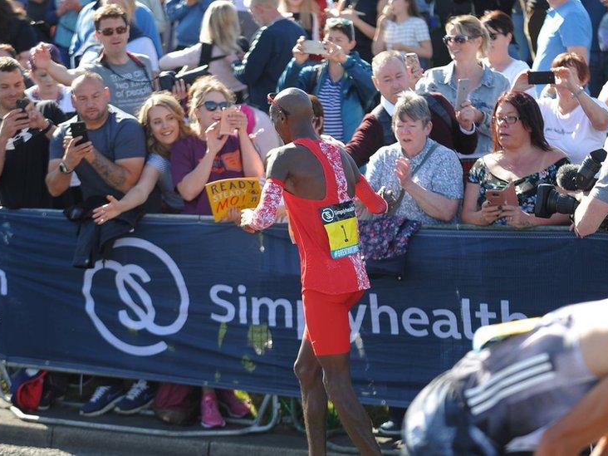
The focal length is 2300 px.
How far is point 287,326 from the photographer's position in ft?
49.9

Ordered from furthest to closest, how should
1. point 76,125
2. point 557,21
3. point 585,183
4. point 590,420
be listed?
point 557,21 > point 76,125 > point 585,183 > point 590,420

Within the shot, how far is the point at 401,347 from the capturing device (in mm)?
14575

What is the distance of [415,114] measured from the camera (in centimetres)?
1476

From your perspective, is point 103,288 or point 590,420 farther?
point 103,288

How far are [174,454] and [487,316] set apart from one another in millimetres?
2612

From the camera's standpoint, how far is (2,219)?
1696 cm

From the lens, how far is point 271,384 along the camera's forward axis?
15.4 meters

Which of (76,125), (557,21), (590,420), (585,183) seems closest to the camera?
(590,420)

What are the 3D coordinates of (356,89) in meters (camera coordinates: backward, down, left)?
(-18.81, -1.14, -0.43)

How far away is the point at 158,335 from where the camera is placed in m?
16.1

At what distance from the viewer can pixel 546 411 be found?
8.17 m

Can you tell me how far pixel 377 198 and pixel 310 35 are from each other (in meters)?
8.27

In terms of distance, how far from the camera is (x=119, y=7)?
1966 centimetres

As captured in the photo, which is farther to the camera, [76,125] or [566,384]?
[76,125]

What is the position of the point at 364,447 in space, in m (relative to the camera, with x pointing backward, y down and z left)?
(-13.06, 1.25, -0.34)

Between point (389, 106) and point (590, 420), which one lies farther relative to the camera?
point (389, 106)

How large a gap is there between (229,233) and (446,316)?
74.6 inches

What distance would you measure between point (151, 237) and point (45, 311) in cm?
136

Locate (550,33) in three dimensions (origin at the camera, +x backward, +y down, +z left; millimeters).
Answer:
(-18663, -1579, -2001)

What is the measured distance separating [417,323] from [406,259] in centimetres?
42

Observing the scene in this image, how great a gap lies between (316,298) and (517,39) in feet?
30.5

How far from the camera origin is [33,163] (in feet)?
56.4
